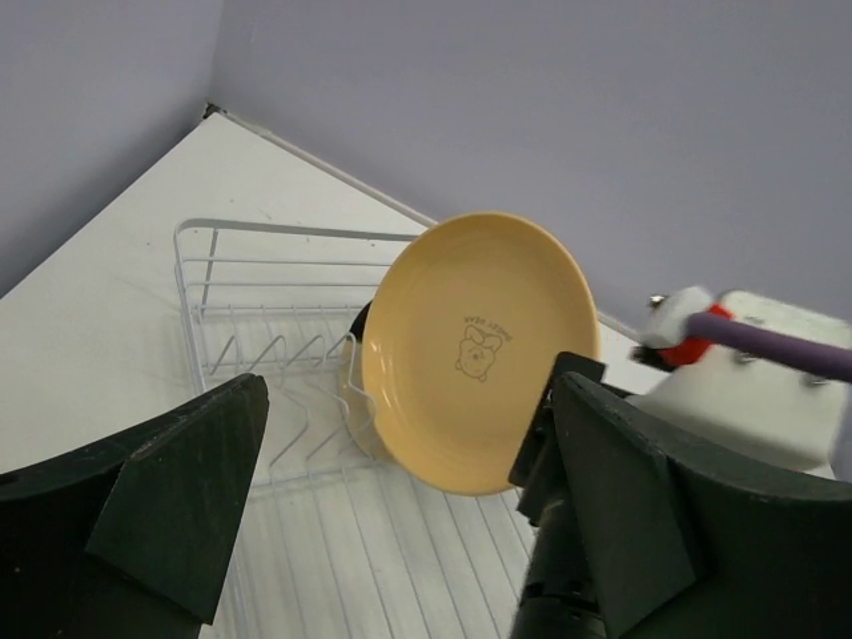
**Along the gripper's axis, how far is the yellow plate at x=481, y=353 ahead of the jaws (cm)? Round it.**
14

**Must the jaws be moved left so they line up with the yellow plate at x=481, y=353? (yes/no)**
no

